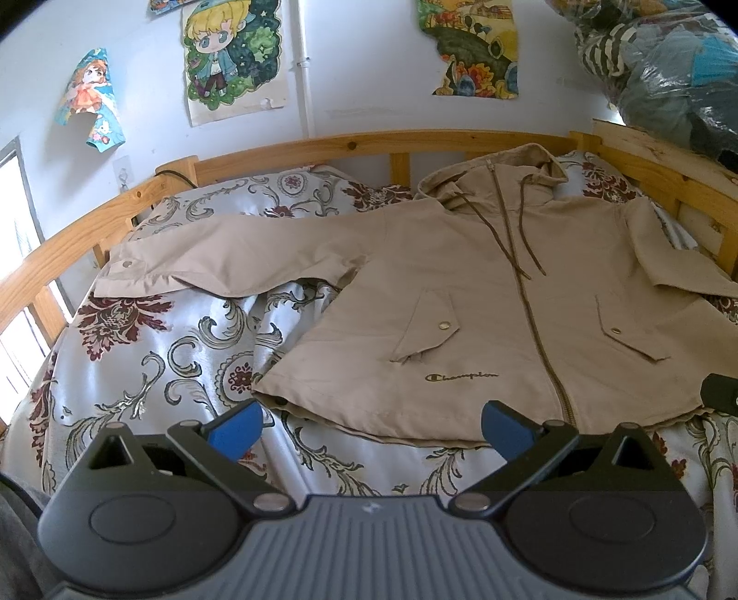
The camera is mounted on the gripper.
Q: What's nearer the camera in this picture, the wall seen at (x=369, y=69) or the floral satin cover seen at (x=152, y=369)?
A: floral satin cover
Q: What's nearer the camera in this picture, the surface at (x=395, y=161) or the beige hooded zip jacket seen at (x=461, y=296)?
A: beige hooded zip jacket seen at (x=461, y=296)
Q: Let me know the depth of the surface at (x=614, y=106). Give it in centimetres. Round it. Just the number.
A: 68
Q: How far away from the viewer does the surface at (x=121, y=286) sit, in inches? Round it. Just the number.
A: 15
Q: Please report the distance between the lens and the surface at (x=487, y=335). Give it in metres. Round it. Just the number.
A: 0.41
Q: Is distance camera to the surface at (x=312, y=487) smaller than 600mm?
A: Yes
